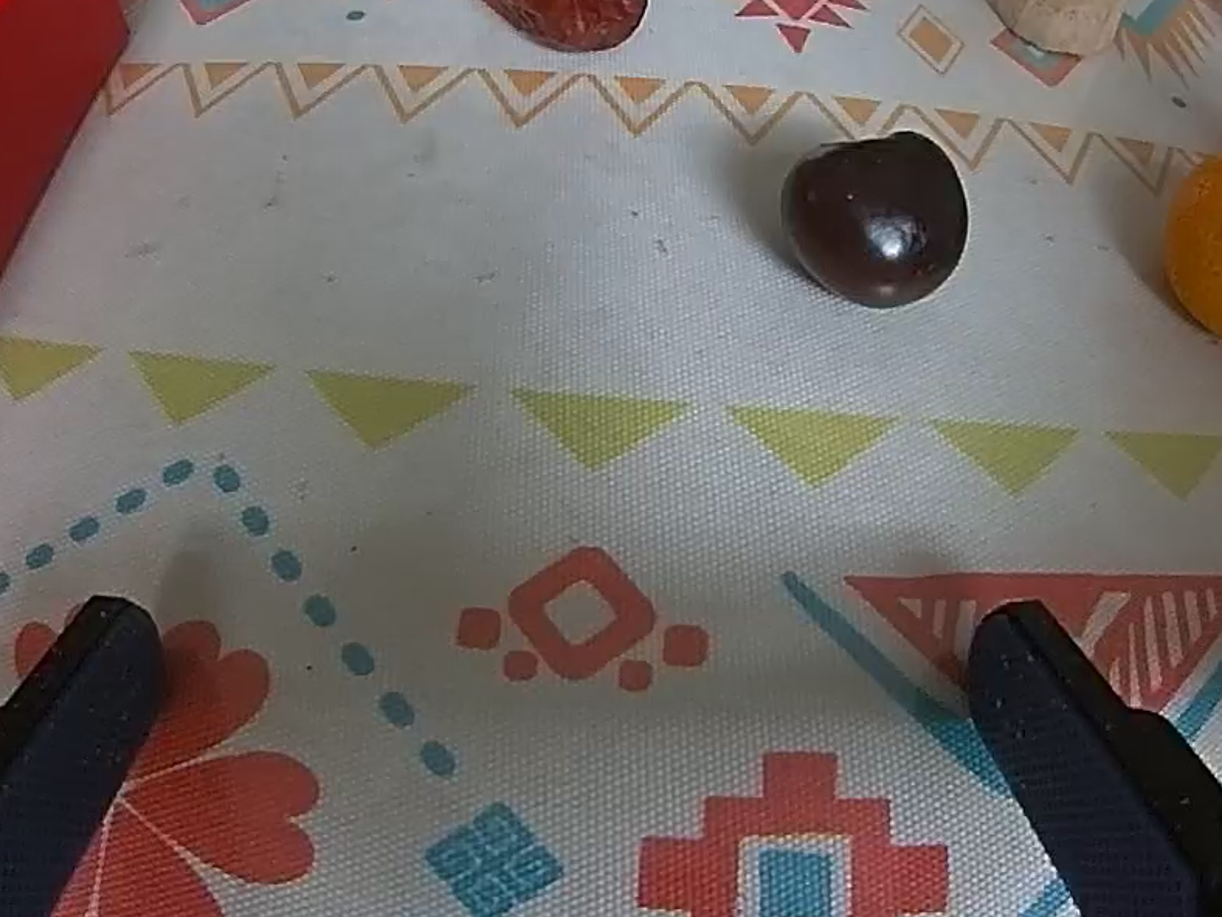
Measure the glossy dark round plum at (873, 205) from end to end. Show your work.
Real span ≈ 2.5 cm
Edges: (862, 141), (892, 306)
Apparent span = √((892 − 862)² + (306 − 141)²) = 168 px
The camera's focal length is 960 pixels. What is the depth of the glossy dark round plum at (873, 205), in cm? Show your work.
Distance from the camera = focal length × real span / apparent span = 960 × 2.5 / 168 = 14.3 cm
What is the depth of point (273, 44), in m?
0.188
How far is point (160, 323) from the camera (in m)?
0.145
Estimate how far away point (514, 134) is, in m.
0.170
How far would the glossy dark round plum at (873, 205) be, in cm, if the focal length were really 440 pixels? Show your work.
Distance from the camera = focal length × real span / apparent span = 440 × 2.5 / 168 = 6.5 cm
